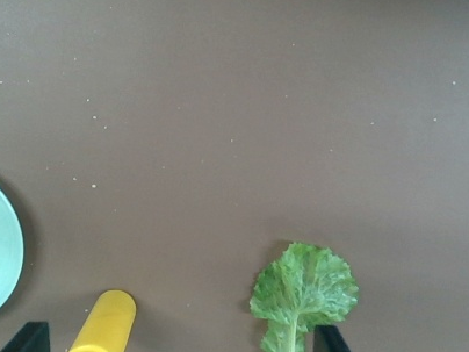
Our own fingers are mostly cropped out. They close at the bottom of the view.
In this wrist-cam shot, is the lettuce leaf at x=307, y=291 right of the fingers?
Yes
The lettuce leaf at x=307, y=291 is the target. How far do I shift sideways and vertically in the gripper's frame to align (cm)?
11.8 right / 11.6 down
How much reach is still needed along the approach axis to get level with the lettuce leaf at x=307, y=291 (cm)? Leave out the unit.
33.6
